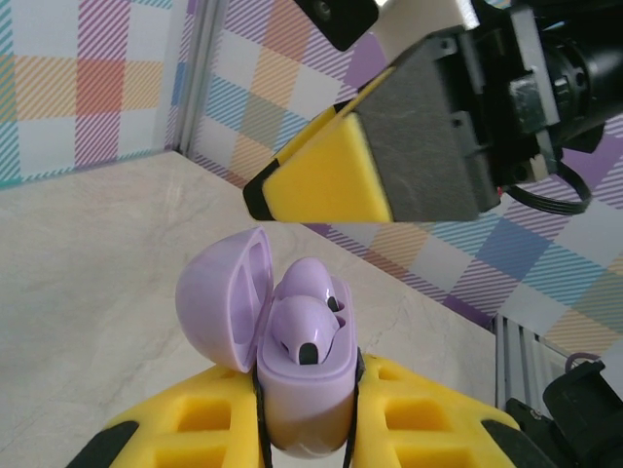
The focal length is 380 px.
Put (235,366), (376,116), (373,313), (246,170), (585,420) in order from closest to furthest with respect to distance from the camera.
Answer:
(235,366) → (376,116) → (585,420) → (373,313) → (246,170)

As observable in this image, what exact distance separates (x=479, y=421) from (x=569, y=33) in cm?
18.4

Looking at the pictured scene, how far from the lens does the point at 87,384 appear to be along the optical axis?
1.123 feet

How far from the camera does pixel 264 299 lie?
0.090m

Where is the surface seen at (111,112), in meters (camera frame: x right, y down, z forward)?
(-0.338, -0.213, 0.658)

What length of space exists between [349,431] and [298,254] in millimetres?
560

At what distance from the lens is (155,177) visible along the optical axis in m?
0.682

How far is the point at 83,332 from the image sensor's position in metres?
0.383

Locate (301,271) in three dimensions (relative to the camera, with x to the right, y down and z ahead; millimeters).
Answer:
(-1, 8, 89)

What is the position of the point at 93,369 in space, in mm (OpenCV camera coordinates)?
(-200, 126, 356)

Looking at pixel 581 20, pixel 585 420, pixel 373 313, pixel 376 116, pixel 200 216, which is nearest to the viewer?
pixel 376 116

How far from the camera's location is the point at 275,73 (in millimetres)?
731

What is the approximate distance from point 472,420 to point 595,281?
0.717m

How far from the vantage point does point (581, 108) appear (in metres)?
0.167

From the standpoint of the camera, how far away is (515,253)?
25.81 inches

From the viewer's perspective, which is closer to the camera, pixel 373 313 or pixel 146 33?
pixel 373 313

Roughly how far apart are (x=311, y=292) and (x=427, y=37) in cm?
9.1

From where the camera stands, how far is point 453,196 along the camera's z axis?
120 mm

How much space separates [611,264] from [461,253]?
0.223 meters

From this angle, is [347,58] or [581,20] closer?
[581,20]

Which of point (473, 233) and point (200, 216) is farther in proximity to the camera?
point (473, 233)

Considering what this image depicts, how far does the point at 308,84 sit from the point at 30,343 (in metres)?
0.586

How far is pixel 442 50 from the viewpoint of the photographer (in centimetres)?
12.2
